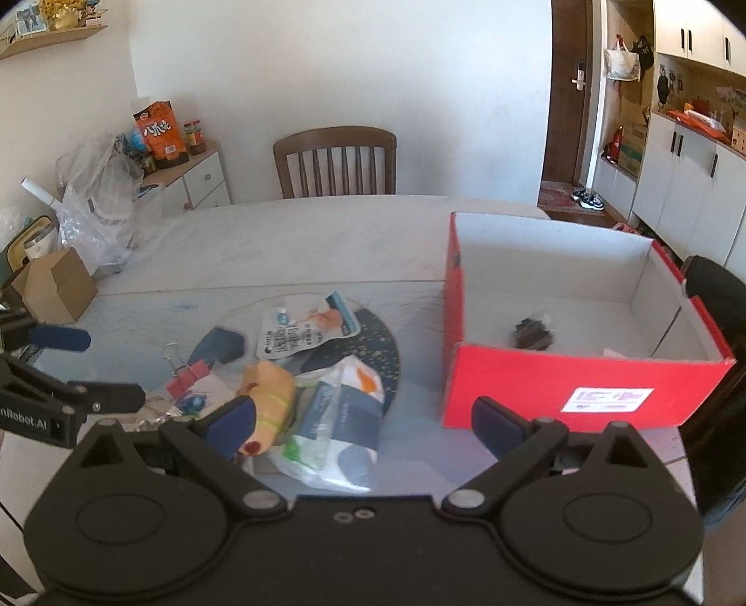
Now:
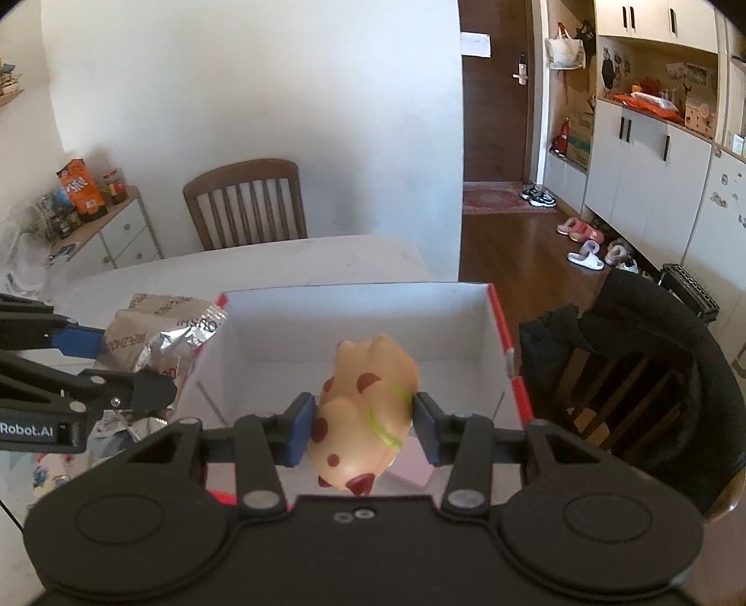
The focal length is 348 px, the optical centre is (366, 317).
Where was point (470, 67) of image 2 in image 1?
hidden
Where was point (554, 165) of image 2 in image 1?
[604, 171]
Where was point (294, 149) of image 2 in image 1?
[389, 123]
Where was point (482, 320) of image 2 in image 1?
[643, 268]
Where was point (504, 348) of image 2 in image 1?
[678, 280]
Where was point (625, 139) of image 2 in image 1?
[676, 153]
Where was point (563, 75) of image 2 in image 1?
[619, 86]
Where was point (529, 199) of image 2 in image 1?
[580, 201]
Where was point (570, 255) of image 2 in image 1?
hidden
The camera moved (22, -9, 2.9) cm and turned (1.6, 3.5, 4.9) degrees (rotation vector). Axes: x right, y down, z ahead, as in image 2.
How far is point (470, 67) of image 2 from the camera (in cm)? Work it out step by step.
In image 1: hidden, so can't triangulate
Estimated depth: about 213.7 cm
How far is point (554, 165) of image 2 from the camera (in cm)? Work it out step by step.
In image 1: (604, 171)
Lens distortion: too large to triangulate
Estimated depth: about 237.5 cm
